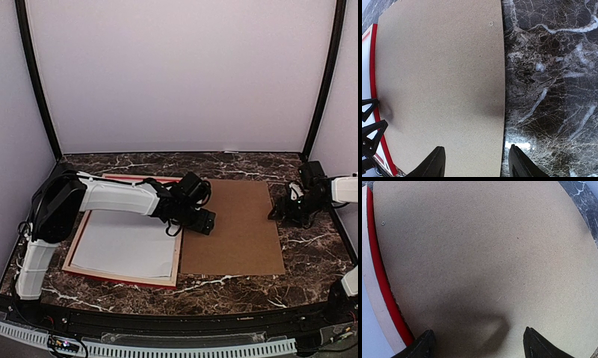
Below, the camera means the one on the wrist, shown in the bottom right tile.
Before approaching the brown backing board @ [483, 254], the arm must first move 0.4 centimetres to the right and 5.1 centimetres up.
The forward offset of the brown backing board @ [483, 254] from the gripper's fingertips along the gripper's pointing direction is 5.4 centimetres.
